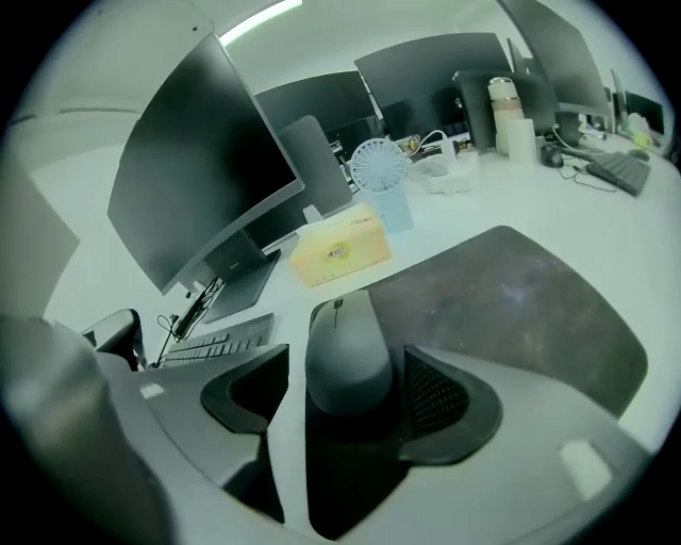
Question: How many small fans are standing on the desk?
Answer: There is one small fan on the desk.

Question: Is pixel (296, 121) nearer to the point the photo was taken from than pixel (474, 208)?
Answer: no

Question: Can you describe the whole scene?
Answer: This is a wide, fisheye view of a white office desk with several dark monitors around it. A gripper's two dark fingers are on either side of a grey mouse, with a dark mouse pad beneath and to the right of it. Beyond them are a yellow-orange box, a pale blue fan and, farther along, a keyboard and another mouse.

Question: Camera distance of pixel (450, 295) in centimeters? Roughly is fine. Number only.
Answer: 12

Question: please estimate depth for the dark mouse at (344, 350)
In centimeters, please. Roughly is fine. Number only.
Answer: 9

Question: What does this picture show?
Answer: It shows a gripper around a grey computer mouse on a white office desk with monitors, a tissue box and a small fan.

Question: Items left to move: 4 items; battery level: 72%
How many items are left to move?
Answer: There are 4 items left to move.

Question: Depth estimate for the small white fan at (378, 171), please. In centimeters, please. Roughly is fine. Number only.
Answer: 18

